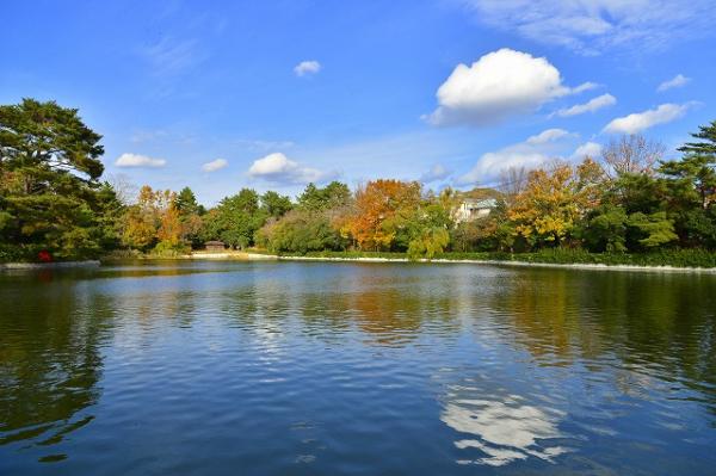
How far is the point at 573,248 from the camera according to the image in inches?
1909

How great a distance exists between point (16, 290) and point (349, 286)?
1538 cm

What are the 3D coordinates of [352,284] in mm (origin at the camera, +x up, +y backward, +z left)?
(-2541, -28406, 293)

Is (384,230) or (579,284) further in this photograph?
(384,230)

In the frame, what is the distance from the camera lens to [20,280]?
2903 centimetres

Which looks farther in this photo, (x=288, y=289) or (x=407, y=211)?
(x=407, y=211)

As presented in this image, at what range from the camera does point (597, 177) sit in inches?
1884

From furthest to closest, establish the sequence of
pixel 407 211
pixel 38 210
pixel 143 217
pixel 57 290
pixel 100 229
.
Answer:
pixel 143 217 → pixel 407 211 → pixel 100 229 → pixel 38 210 → pixel 57 290

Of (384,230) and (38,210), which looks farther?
(384,230)

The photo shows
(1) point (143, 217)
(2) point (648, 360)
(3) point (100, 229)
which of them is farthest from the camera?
(1) point (143, 217)

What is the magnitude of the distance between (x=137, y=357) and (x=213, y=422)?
457 centimetres

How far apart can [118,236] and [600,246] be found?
58.3 meters

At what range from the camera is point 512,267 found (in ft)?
144

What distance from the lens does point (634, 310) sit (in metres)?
16.7

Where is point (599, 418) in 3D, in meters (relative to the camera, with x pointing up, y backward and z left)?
(-2.36, -6.80, -3.16)

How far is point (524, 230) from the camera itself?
4978 centimetres

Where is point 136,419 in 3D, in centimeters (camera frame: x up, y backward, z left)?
(-239, -686, 292)

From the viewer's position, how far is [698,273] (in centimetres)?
3491

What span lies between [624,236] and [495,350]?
37.0 metres

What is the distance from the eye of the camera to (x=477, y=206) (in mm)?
79188

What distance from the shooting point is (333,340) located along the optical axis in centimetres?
1212

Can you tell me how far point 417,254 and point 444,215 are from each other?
20.1 ft

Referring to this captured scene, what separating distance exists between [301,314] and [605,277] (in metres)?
22.8
